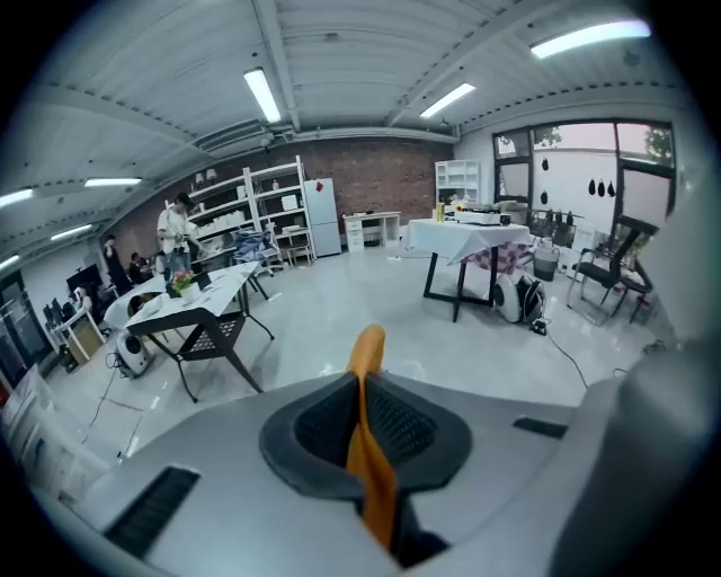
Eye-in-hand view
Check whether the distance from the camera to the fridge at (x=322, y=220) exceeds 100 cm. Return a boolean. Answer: True
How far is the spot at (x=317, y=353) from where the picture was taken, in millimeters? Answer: The spot at (x=317, y=353) appears at a camera distance of 1170 mm.
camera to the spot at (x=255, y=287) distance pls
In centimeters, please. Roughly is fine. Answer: The spot at (x=255, y=287) lies at roughly 230 cm from the camera.
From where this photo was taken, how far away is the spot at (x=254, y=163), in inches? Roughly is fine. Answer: Along the camera's viewing axis, the spot at (x=254, y=163) is 111 in out.
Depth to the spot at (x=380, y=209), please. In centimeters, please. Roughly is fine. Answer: The distance between the lens and the spot at (x=380, y=209) is 390 cm.
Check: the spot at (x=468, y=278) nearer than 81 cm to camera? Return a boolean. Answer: False
